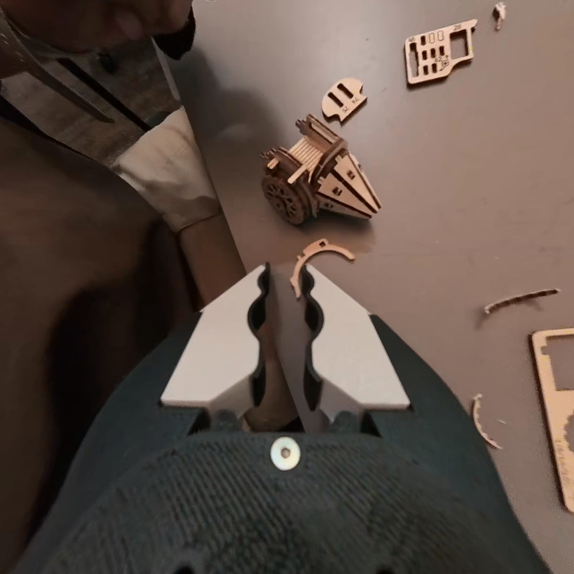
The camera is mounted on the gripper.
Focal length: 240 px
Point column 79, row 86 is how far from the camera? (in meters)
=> 1.144
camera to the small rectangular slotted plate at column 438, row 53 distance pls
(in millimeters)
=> 140
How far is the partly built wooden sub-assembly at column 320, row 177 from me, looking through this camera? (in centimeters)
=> 12.4
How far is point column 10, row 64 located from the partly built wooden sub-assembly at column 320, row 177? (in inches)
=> 9.7
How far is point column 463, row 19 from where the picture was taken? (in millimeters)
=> 140
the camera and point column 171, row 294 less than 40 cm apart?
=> Yes
